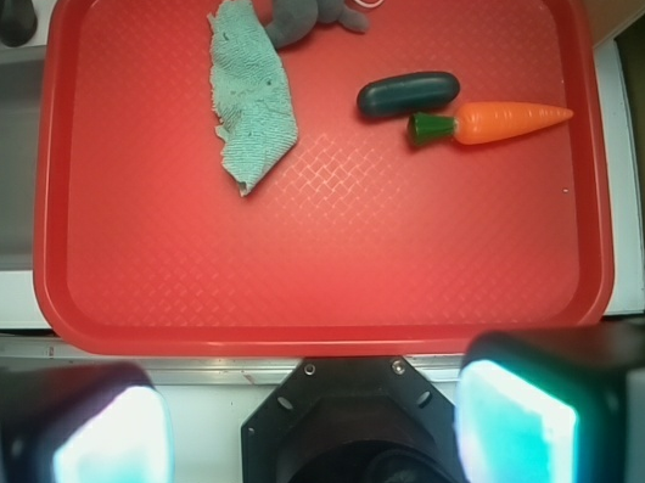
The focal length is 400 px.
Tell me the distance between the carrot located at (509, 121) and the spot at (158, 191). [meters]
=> It's about 0.260 meters.
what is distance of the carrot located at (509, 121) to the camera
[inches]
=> Roughly 11.3 inches from the viewpoint.
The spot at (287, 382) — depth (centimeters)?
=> Around 27.2 centimeters.
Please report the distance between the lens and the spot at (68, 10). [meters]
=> Approximately 0.295 meters.
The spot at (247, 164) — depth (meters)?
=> I'd say 0.278 meters.
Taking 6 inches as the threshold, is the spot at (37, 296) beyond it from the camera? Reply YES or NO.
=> YES.
